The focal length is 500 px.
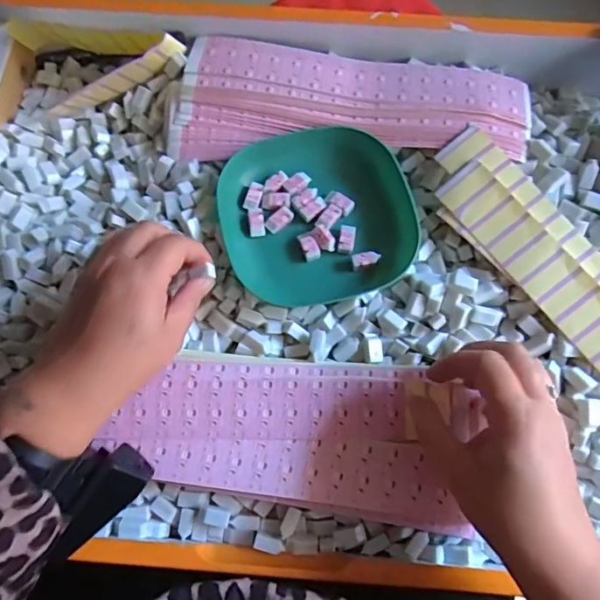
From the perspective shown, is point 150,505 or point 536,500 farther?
point 150,505

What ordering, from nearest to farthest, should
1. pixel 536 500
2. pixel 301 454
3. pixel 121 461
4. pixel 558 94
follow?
pixel 536 500, pixel 121 461, pixel 301 454, pixel 558 94

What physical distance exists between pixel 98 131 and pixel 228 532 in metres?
0.330

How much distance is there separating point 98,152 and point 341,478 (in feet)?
1.035

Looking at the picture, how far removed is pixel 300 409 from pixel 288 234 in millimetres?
131

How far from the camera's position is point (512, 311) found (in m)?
0.359

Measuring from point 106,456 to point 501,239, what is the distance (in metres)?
0.296

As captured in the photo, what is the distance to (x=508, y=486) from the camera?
0.845 feet

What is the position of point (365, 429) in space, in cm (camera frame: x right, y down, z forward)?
(4.4, 8.7, 33.6)

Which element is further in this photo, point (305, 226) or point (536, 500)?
point (305, 226)

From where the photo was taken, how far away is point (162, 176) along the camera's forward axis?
0.390 meters

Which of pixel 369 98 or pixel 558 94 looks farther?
pixel 558 94

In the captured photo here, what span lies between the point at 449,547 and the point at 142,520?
8.26 inches

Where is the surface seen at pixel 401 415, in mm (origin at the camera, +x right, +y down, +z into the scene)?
(68, 77, 335)

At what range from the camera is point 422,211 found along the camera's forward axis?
0.388 m

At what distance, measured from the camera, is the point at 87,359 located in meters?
0.273

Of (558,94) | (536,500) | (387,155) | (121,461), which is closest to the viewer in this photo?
(536,500)

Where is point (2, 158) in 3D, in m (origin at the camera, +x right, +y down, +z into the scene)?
(-0.228, -0.108, 0.381)

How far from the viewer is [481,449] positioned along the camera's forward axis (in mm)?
270

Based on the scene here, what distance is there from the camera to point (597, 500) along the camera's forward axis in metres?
0.332

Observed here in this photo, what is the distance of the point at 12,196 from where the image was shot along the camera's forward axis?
37.3 centimetres

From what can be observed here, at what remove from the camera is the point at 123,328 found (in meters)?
0.279

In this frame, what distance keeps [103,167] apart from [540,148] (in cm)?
34.2
